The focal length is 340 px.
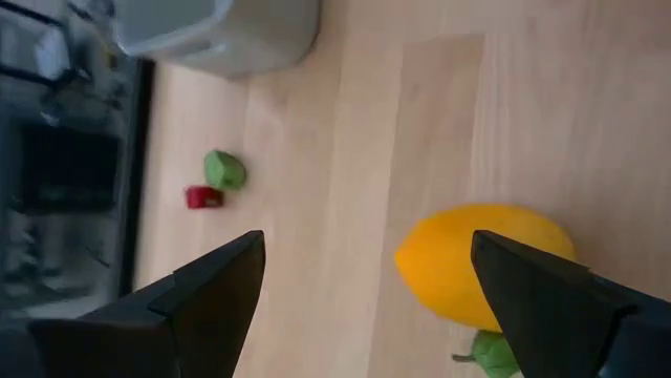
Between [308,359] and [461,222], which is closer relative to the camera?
[461,222]

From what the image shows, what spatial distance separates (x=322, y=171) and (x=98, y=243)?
3091mm

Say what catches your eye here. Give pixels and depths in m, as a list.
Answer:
- orange fruit (446, 260): 0.145 m

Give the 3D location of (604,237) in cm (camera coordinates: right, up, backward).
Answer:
(12.3, -2.1, -15.6)

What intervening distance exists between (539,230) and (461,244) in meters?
0.032

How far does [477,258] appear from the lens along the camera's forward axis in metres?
0.106

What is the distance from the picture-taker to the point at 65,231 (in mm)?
2536

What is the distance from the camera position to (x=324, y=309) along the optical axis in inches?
9.39

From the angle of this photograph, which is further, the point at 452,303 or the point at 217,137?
the point at 217,137

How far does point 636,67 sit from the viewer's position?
15.3 centimetres

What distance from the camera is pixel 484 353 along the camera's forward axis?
15.7 cm

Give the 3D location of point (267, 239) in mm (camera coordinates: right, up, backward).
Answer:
(-56, -38, -272)

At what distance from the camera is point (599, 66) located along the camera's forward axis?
16.0cm

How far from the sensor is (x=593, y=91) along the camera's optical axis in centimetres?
16.1

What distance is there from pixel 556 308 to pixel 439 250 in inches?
3.02

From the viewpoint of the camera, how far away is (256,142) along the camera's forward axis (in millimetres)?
287

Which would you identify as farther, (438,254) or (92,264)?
(92,264)
